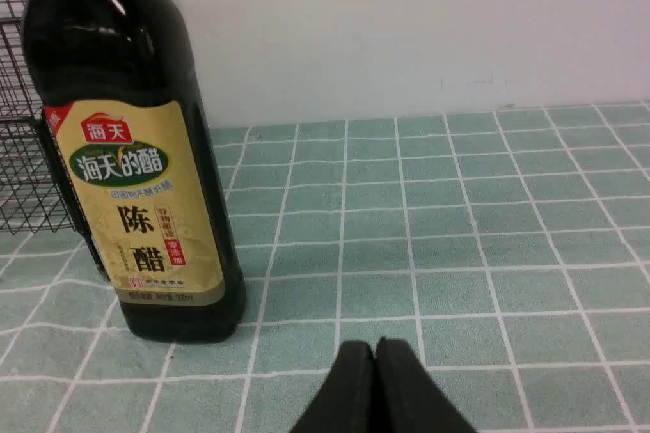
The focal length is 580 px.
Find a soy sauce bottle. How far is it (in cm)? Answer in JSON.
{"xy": [105, 39], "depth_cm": 23.7}
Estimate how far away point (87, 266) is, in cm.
41.1
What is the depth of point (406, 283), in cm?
37.6
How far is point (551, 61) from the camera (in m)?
0.548
